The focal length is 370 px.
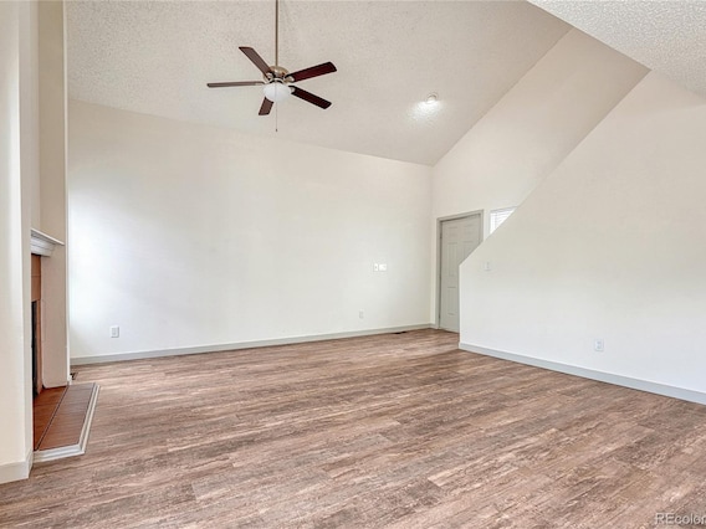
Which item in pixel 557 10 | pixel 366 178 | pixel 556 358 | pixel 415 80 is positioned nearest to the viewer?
pixel 557 10

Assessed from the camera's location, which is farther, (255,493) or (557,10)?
(557,10)

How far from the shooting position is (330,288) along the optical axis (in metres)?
5.84

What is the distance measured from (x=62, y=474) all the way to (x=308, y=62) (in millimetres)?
4389

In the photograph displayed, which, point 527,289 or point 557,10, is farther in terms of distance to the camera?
point 527,289

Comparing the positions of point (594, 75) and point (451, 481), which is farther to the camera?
point (594, 75)

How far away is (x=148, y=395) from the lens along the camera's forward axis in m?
3.19

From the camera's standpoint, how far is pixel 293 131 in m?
5.32

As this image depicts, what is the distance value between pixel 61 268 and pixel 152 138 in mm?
2020

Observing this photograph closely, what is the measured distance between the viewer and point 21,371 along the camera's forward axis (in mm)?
1849

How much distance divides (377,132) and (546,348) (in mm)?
3856

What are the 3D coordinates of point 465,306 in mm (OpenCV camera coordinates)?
(1584, 592, 5282)

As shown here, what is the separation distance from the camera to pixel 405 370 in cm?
409

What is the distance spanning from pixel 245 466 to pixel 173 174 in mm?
3824

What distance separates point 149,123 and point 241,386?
3.43 metres

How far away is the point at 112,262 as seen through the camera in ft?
14.1

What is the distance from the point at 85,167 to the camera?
4.15 meters

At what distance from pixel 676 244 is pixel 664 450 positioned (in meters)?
1.93

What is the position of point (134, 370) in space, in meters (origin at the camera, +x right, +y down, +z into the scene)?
(-2.41, 1.17, 3.95)

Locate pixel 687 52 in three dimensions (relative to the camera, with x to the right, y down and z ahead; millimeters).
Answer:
(2179, -1382, 2493)

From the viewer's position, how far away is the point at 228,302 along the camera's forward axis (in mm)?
4994

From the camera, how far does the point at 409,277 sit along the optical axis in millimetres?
6709

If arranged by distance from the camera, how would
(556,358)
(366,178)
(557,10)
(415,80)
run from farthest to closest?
(366,178) → (415,80) → (556,358) → (557,10)
